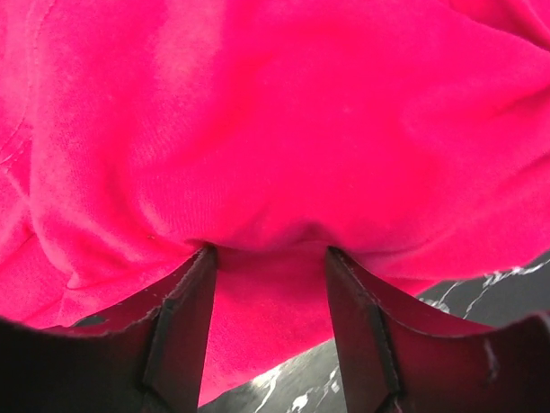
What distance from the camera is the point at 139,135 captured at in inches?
4.95

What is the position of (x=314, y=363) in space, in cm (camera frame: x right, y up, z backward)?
(1.9, -7.6, -16.9)

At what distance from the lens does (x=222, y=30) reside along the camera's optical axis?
118 mm

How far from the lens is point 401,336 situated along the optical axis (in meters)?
0.065

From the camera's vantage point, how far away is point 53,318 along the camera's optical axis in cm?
15.1

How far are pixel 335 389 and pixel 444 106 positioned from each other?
13.8 cm

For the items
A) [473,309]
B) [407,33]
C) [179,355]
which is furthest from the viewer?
[473,309]

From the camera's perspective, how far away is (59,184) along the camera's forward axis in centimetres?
12.7

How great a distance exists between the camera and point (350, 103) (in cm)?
12.5

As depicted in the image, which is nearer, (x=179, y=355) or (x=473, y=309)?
(x=179, y=355)

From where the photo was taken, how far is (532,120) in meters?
0.124

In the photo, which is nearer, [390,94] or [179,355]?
[179,355]

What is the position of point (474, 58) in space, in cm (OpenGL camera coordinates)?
(6.9, 5.1, -12.0)

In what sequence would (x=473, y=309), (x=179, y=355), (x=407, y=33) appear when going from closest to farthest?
1. (x=179, y=355)
2. (x=407, y=33)
3. (x=473, y=309)

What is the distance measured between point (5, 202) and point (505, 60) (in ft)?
0.652

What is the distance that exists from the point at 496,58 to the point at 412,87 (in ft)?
0.095

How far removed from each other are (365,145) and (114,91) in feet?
0.298

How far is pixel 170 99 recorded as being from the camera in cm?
12.3

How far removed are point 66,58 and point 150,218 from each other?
0.062 m

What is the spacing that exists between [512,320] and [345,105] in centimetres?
12.9

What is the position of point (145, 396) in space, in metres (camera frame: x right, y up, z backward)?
(-0.026, -0.038, -0.070)

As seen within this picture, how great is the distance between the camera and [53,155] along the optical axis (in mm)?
126

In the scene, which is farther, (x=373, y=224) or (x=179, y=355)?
(x=373, y=224)
